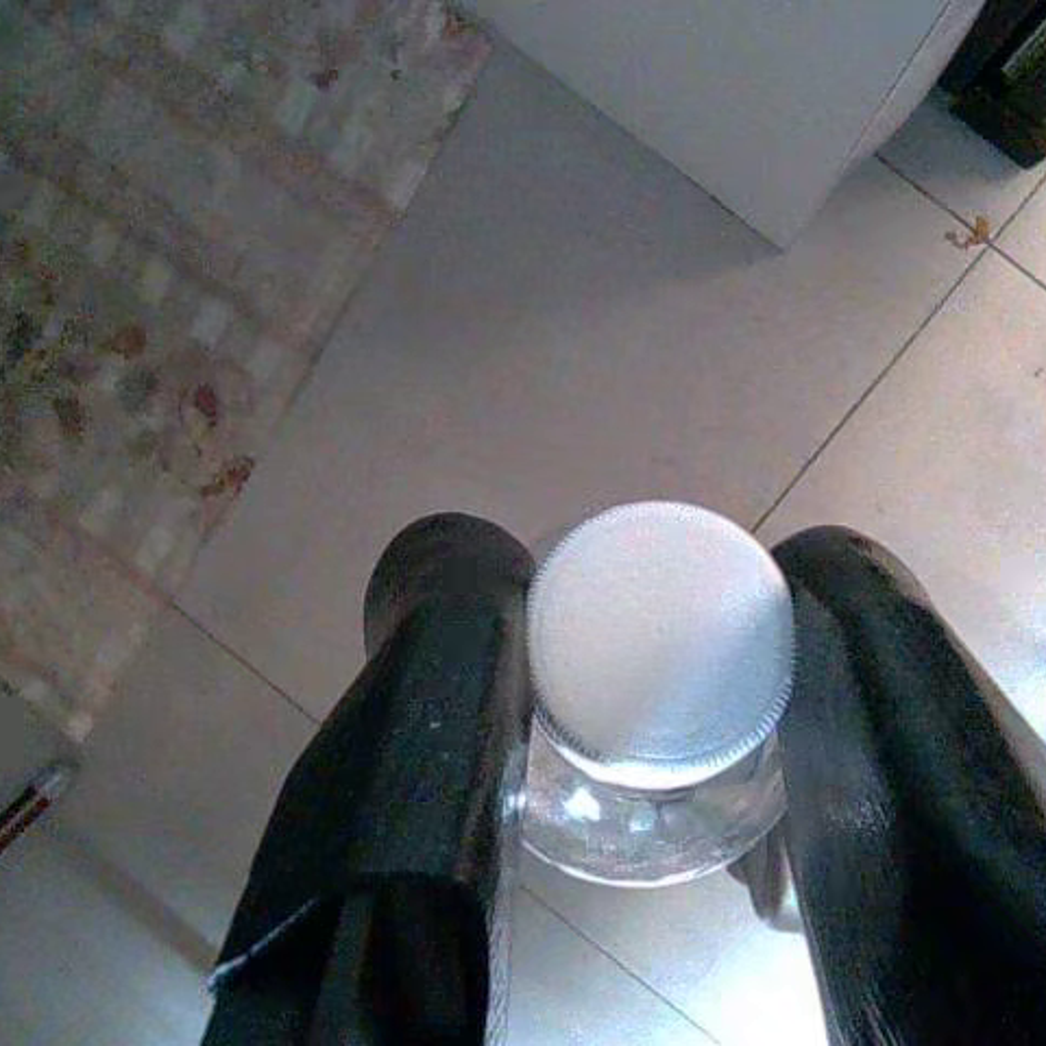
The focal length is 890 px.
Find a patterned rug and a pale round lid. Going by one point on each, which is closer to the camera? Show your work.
Patterned rug: at (142, 195), depth ≈ 69.8 cm
Pale round lid: at (661, 619), depth ≈ 8.9 cm
Compare the depths: 8.9 < 69.8
Closer: pale round lid
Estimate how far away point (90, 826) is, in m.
0.752
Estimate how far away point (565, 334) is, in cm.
67.0
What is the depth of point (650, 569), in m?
0.090
